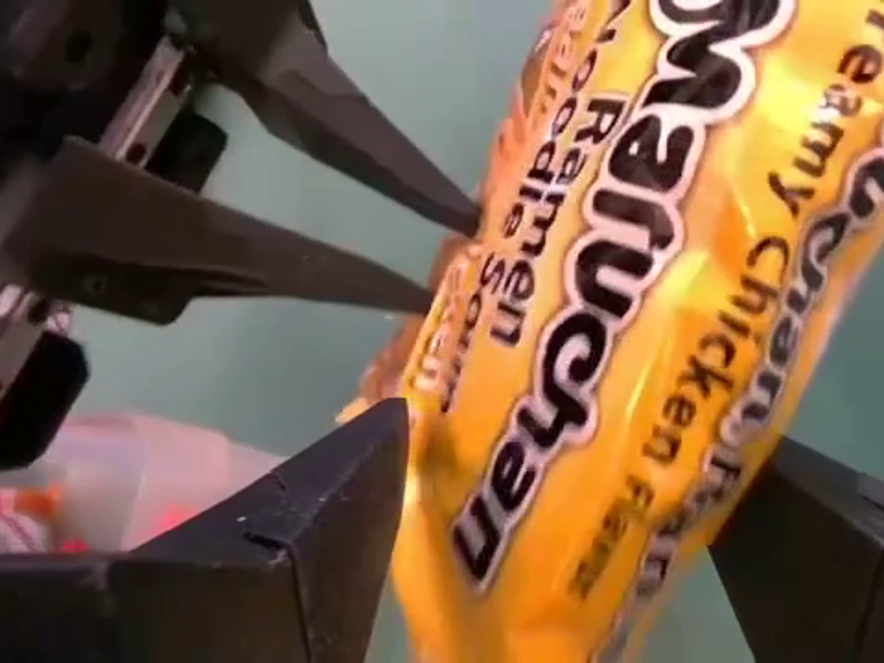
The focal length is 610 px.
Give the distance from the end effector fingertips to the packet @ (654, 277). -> It measures 4.6 cm.
